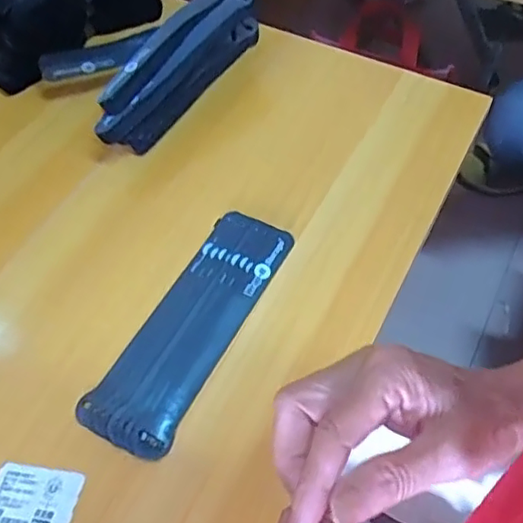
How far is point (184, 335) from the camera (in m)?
0.442
